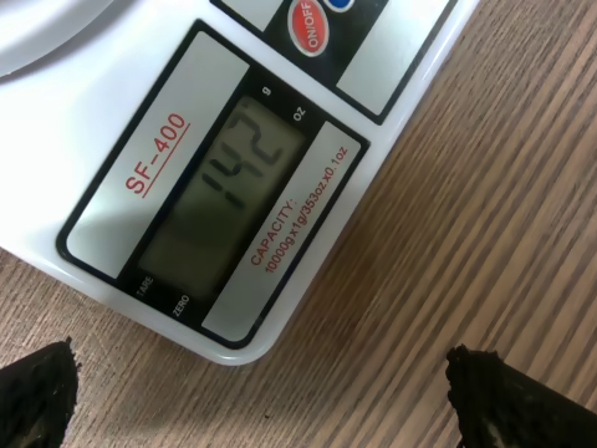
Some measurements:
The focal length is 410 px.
To be level with the red button at column 310, row 24, the gripper must still advance 5 centimeters.
The three-part move needed to put the fingertips on the black-framed grey display at column 224, row 187 is 1 centimeter left, 4 centimeters up and 3 centimeters forward.
The side of the gripper that the red button at column 310, row 24 is on is the right.
